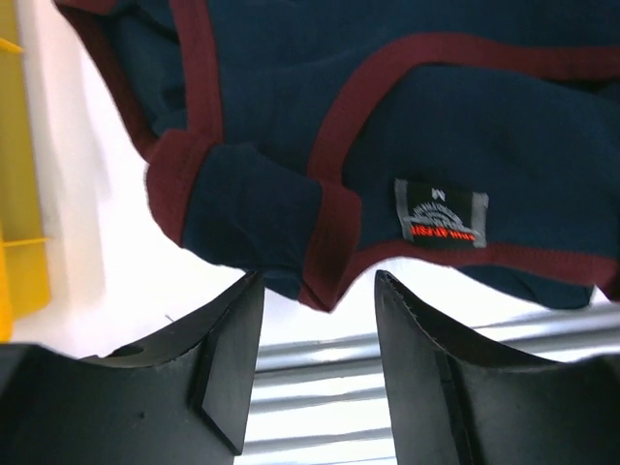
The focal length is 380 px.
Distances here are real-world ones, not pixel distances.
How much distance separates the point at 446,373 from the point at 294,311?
0.20 m

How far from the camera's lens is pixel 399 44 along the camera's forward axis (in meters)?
0.17

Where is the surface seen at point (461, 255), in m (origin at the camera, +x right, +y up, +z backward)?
(0.071, -0.011, -0.182)

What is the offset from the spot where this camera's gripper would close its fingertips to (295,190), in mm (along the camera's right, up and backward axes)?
(-8, 35, 11)

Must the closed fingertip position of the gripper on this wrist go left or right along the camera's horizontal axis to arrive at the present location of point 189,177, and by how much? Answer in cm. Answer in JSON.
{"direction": "left", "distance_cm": 4.4}

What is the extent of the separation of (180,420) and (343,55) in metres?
0.16

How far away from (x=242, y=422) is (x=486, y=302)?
0.658ft

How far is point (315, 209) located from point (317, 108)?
2.34 inches

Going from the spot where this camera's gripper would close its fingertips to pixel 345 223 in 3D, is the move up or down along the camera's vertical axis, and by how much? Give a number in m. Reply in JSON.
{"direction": "up", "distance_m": 0.023}

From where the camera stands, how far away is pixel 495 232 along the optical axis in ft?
0.57

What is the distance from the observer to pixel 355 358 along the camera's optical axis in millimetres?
264

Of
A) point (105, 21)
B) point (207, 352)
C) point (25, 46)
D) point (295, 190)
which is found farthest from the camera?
point (25, 46)

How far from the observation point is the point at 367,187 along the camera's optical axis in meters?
0.17

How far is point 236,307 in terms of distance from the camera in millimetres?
105

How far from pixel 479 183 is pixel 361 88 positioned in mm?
67

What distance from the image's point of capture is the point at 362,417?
0.27m

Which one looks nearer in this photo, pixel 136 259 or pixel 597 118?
pixel 597 118

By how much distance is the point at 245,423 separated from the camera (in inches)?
4.64

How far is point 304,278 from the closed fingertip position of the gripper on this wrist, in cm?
1.1

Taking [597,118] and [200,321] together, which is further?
[597,118]

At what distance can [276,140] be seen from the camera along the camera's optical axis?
177 mm

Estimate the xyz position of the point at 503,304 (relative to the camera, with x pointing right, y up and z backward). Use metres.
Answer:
(0.129, -0.049, -0.257)

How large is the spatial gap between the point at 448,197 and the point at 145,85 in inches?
7.24

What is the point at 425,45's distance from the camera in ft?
0.57

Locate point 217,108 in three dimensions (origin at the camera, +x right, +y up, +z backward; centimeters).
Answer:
(-4.7, 6.1, -18.3)

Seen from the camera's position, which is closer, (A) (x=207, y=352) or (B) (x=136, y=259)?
(A) (x=207, y=352)

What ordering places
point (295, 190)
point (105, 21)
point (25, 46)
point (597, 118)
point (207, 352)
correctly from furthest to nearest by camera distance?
point (25, 46) → point (105, 21) → point (597, 118) → point (295, 190) → point (207, 352)
